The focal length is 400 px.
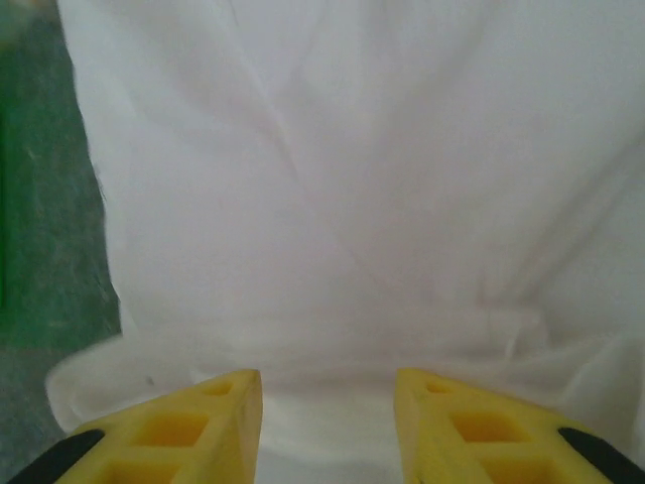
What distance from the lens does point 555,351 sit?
93 millimetres

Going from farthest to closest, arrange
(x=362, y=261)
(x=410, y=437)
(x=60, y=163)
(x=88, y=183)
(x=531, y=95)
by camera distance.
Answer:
1. (x=60, y=163)
2. (x=88, y=183)
3. (x=362, y=261)
4. (x=531, y=95)
5. (x=410, y=437)

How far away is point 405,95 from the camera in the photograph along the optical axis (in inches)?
4.97

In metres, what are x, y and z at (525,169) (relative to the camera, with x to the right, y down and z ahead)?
(0.054, -0.019, 0.106)

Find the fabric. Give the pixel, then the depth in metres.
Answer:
(344,180), 0.136 metres

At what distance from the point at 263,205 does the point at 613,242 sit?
0.362 feet

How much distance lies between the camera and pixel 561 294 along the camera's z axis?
0.100 meters

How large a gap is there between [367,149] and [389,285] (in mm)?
47

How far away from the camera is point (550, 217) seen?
0.102 m

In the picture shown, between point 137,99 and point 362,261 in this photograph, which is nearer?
point 362,261

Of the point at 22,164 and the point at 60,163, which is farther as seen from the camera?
the point at 22,164

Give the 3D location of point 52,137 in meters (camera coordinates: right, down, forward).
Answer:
(-0.188, -0.069, 0.267)

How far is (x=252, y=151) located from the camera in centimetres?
16.1

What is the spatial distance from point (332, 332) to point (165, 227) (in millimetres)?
100

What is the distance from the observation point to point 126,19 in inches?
7.95

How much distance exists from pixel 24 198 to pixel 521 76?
33.3cm

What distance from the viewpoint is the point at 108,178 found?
0.204m

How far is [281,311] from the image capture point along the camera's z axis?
5.52 inches
